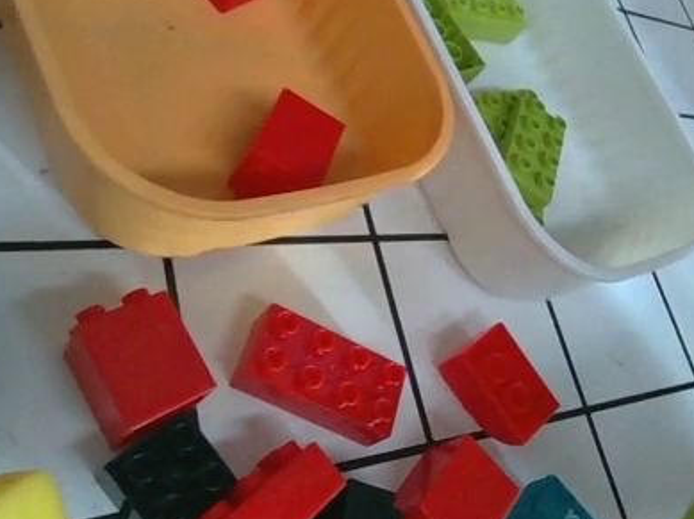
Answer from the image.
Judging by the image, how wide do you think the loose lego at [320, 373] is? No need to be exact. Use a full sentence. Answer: Edge to edge, the loose lego at [320, 373] spans 4 cm.
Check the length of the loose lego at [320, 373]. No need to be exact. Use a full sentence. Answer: The estimated length of the loose lego at [320, 373] is 6 cm.
